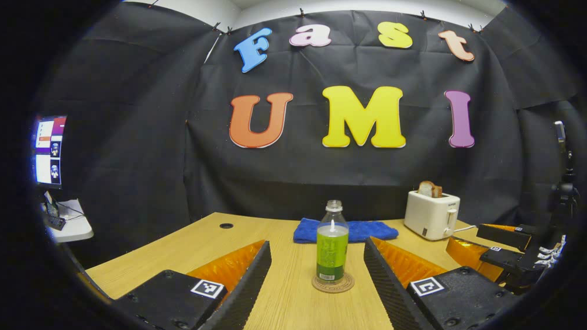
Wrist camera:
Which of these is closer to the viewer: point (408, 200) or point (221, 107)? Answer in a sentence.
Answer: Point (408, 200) is closer.
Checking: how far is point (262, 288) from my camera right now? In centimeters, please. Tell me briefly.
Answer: Depth: 27.8 cm.
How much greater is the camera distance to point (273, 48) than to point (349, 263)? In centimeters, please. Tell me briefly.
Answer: 40.9 cm farther.
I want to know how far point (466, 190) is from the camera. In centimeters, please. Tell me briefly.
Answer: Somewhere near 54.4 cm.
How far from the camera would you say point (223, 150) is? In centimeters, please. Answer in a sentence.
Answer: It's roughly 78.0 cm from the lens.
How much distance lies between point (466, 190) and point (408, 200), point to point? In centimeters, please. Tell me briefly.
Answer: Roughly 34.4 cm.
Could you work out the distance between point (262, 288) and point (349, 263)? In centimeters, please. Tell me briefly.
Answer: Estimated: 21.0 cm.
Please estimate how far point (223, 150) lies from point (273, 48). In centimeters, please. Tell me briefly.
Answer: roughly 62.6 cm
